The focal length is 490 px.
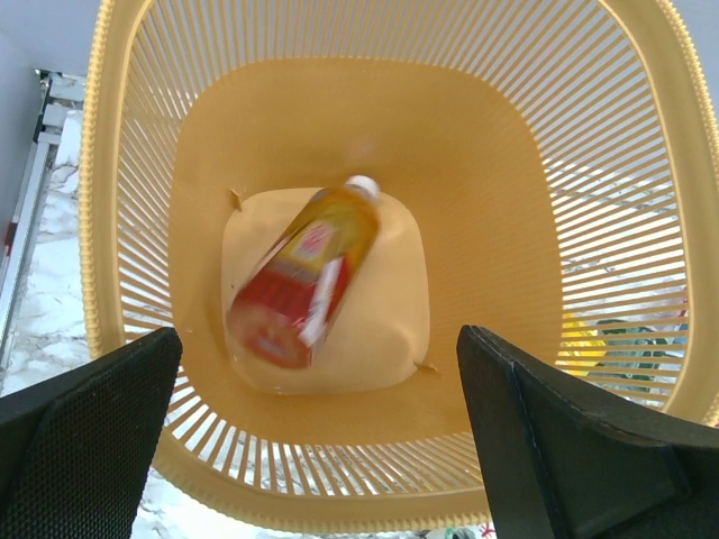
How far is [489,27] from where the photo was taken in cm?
26.6

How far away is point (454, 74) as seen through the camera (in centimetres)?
30.5

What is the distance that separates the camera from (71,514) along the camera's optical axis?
83mm

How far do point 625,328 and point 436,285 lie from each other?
0.21m

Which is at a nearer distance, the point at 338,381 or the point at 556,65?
the point at 556,65

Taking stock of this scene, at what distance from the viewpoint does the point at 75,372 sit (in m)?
0.10

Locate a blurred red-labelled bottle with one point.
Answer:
(306, 275)

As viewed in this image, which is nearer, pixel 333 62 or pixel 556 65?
pixel 556 65

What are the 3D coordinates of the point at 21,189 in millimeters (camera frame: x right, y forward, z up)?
(-326, 455, 77)

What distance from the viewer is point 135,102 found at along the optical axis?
7.63 inches

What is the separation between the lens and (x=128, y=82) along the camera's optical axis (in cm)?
18.4

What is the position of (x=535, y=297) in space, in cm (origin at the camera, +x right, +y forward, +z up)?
(11.2, 31.4, -1.8)

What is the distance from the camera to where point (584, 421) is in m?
0.08

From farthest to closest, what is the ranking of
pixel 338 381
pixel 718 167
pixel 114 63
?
pixel 338 381
pixel 718 167
pixel 114 63

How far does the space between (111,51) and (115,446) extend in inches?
5.61

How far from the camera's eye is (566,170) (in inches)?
11.36

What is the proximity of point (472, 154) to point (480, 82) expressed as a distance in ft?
0.19

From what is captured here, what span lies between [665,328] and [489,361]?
0.16 meters
